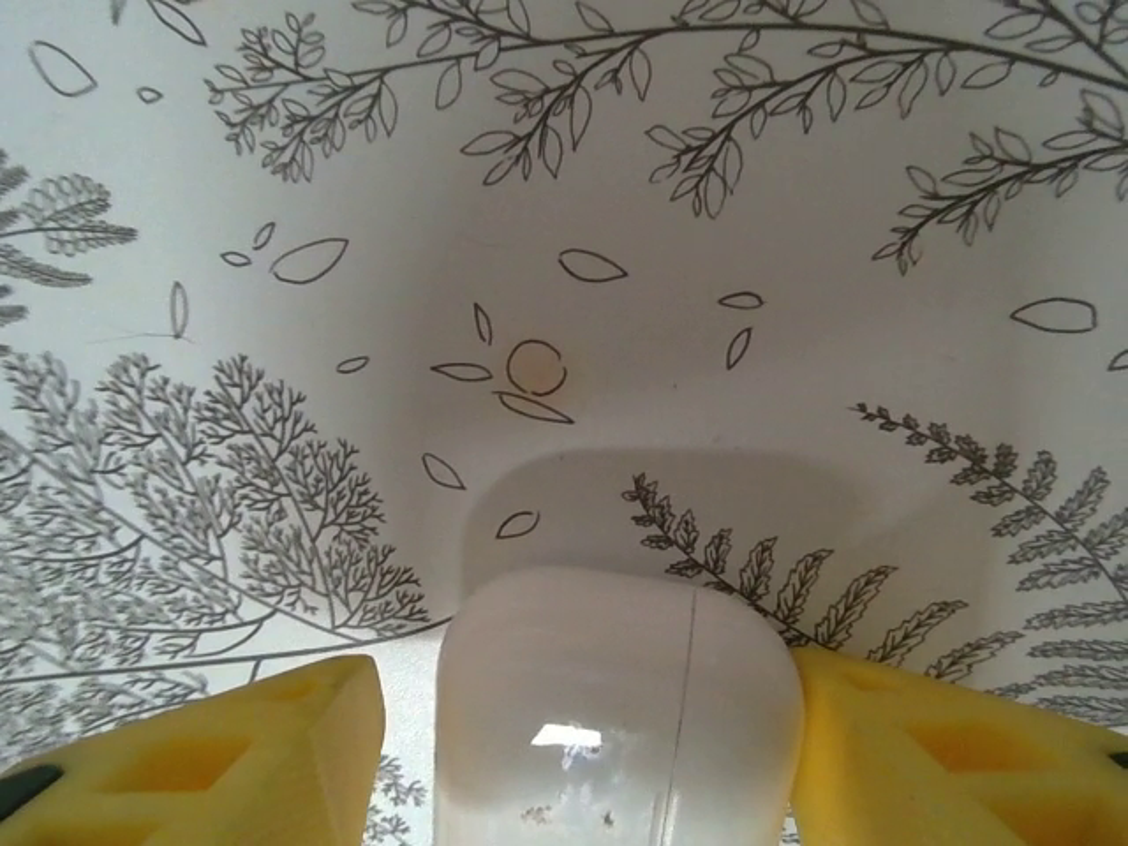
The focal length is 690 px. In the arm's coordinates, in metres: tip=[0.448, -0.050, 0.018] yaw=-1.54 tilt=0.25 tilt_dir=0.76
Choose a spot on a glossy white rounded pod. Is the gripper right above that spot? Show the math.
Glossy white rounded pod: at (621, 709)
Where the gripper would land: (577, 684)
Offset right in the image ≈ 0.007 m
Offset up in the image ≈ 0.008 m, ignoring height (the point only appears below the landing spot because of the viewpoint)
Image right, in the arm's axes = (cos(yaw), sin(yaw)) = (cos(-1.54), sin(-1.54)) = (0.031, -1.000)
Image up, in the arm's axes = (-sin(yaw), cos(yaw)) = (1.000, 0.031)
Move = offset right × image right + offset up × image up = 0.007 × (0.031, -1.000) + 0.008 × (1.000, 0.031) = (0.008, -0.007) m
New position = tip + move = (0.448, -0.050) + (0.008, -0.007) = (0.456, -0.057) m
Length of the move = √(0.008² + (-0.007)²) = 0.011 m
Lined up (within 0.02 m)? 0.011 < 0.02, so yes
